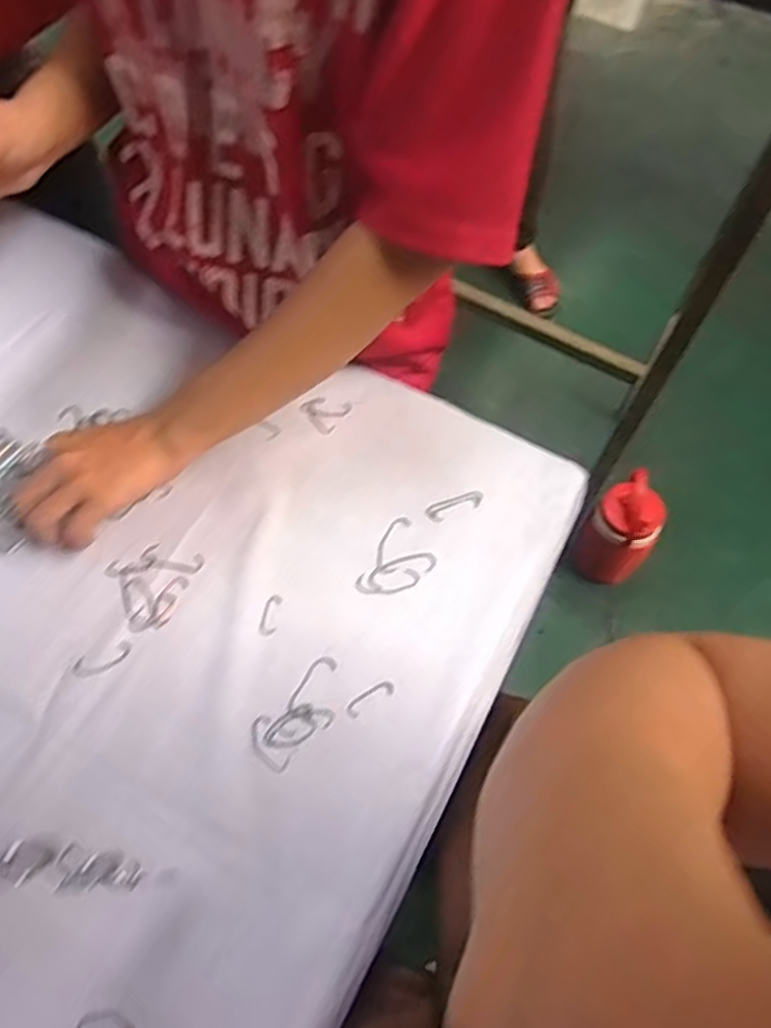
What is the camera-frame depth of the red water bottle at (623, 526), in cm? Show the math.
Opposite edges: (647, 470), (576, 575)
Physical size across the view: about 23.4 cm
Apparent size = sqrt((647 - 576)^2 + (575 - 470)^2) = 127 px
Focal length: about 720 px
Distance from the camera = focal length * physical size / apparent size = 720 * 23.4 / 127 = 132.7 cm
